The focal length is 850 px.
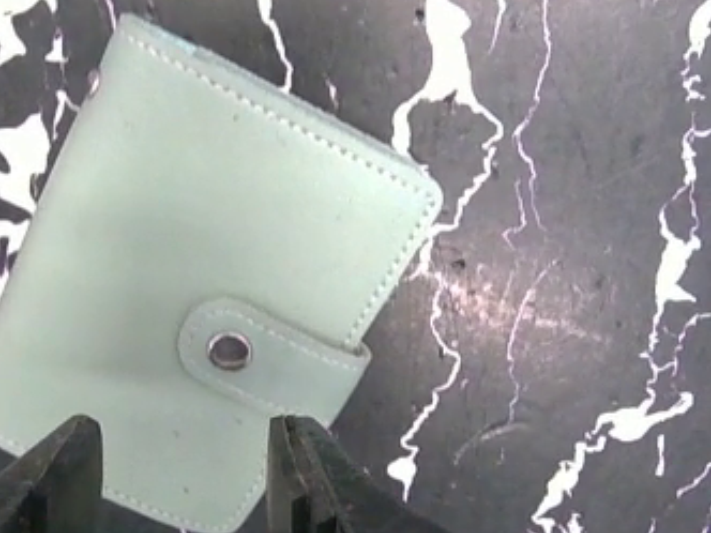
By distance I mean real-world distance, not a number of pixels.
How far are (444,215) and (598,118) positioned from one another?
3.8 centimetres

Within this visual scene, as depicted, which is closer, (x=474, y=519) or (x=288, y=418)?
(x=288, y=418)

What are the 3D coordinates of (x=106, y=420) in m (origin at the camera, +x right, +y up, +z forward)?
(-0.059, -0.037, 0.193)

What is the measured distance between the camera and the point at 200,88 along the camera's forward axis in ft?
0.582

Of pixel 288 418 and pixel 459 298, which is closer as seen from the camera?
pixel 288 418

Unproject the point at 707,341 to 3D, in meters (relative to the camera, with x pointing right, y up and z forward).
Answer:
(0.082, -0.018, 0.211)

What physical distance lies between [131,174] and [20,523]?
0.106 metres

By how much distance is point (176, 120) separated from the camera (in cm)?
17.8

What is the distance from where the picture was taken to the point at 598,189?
0.651 ft

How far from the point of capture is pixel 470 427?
0.214 metres

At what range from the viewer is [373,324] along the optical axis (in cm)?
20.5

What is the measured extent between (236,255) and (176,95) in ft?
0.122

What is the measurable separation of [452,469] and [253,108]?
0.103 m

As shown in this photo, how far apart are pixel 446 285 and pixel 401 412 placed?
1.34 inches

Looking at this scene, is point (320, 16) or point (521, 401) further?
point (521, 401)

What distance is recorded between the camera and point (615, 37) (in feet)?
0.621

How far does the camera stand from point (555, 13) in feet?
0.614

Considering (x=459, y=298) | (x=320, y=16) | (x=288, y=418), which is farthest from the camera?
(x=459, y=298)

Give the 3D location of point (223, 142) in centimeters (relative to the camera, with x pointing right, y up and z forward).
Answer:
(-2.9, 2.7, 18.2)

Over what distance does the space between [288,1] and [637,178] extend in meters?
0.086

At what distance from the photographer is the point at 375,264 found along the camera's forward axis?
196 mm

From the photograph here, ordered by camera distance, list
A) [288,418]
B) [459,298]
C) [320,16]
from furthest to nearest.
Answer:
1. [459,298]
2. [320,16]
3. [288,418]

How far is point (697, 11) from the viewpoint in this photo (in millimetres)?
189
